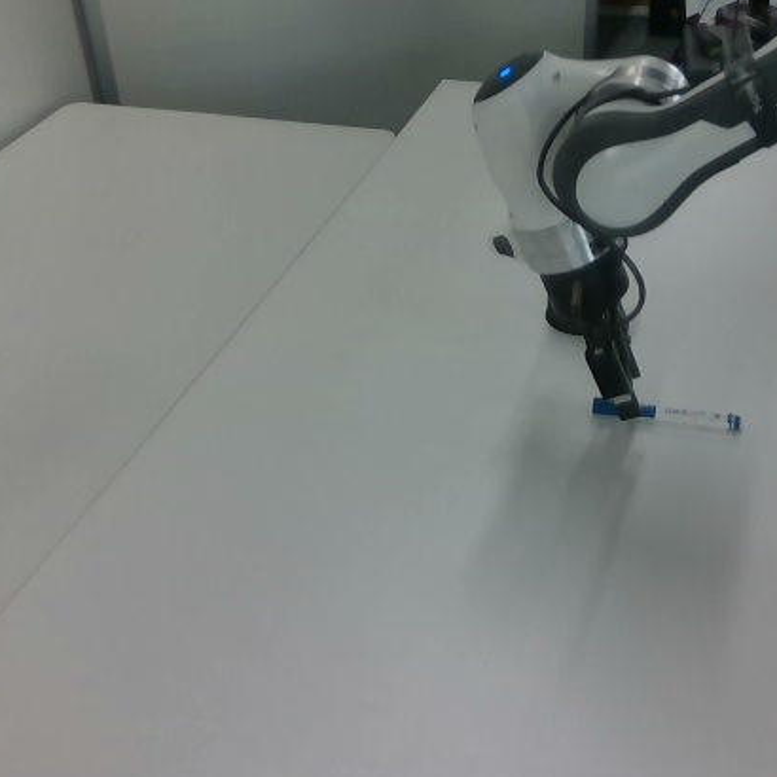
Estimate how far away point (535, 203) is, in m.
1.004
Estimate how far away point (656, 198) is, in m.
0.879
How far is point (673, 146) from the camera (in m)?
0.859
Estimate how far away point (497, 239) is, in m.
1.100
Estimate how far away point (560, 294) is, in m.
1.061
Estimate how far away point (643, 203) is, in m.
0.881
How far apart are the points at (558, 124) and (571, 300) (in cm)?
16.8
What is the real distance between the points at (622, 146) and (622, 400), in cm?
30.9
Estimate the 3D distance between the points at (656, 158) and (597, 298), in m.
0.208
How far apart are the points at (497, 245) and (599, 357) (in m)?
0.150
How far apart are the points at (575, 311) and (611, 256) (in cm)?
6.0
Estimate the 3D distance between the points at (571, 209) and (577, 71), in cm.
12.7
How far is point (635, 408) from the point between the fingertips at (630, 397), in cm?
4.0
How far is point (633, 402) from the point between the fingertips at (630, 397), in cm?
4.2
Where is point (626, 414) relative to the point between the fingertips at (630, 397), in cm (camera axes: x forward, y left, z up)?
-3.9, 1.2, -1.6
